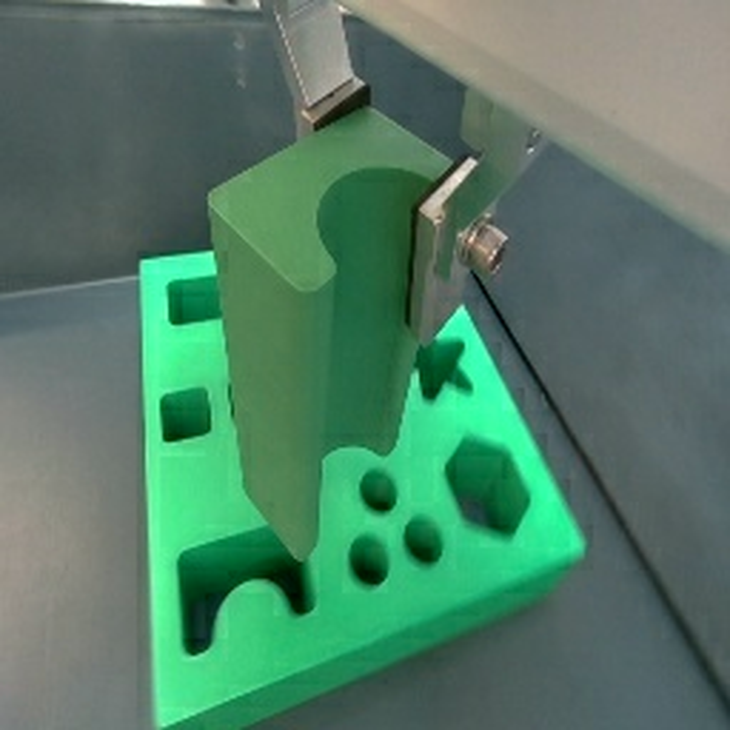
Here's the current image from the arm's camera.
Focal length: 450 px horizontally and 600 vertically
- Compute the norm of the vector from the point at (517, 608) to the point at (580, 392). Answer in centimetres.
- roughly 15.2 cm
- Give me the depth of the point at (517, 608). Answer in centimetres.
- I'd estimate 27.7 cm.
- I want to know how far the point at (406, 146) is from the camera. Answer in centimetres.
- It's about 13.2 cm away.
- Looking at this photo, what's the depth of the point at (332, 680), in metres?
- Maybe 0.227 m.
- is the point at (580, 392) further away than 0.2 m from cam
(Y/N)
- Y
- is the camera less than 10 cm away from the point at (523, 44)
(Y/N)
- Y
